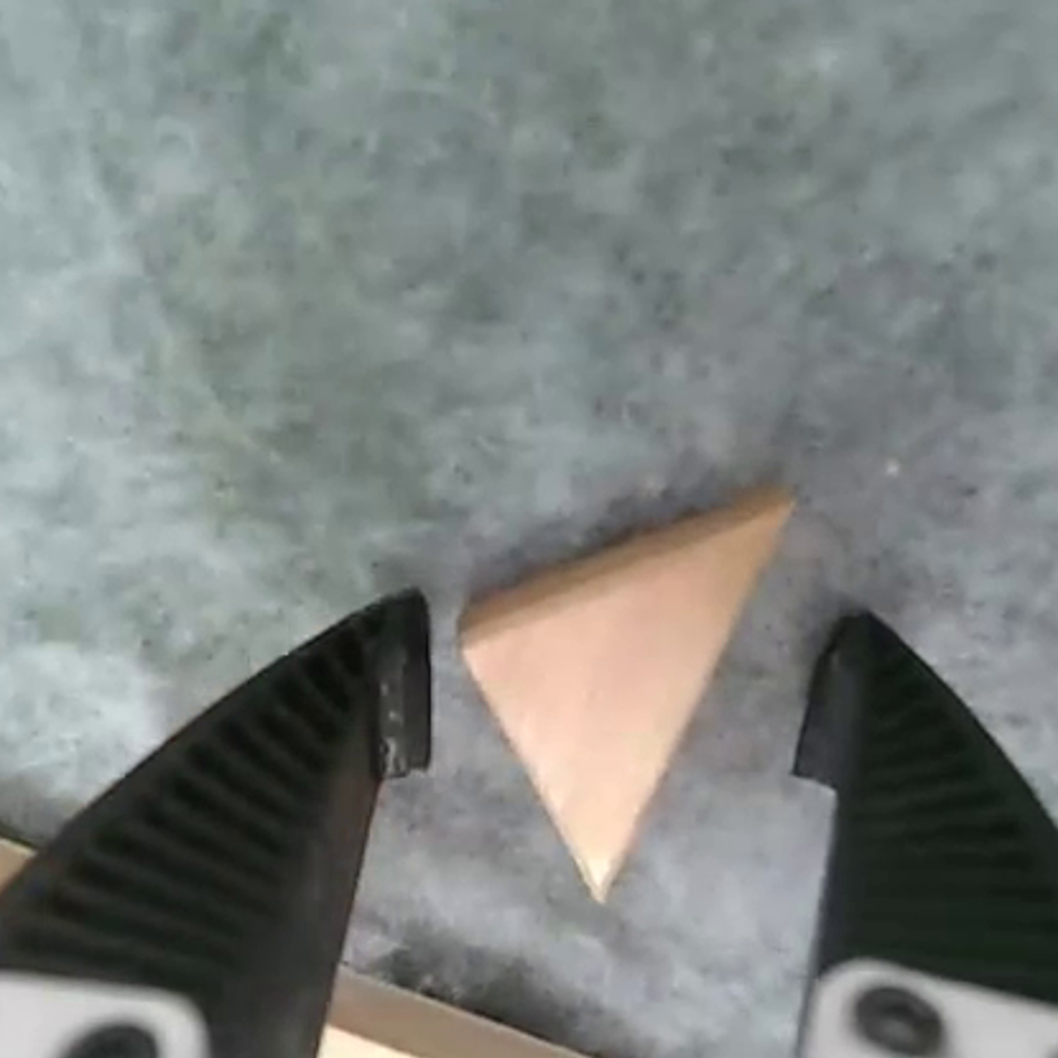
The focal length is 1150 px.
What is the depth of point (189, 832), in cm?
9.3
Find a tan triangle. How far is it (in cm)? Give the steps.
Position in the image: (590, 656)
Edges: (491, 598), (700, 699)
Span in the image = √((700 − 491)² + (699 − 598)²) = 232 px
Real span ≈ 2.5 cm
Distance = focal length × real span / span in the image = 1150 × 2.5 / 232 = 12.4 cm
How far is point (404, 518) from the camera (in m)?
0.12
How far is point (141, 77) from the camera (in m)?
0.11
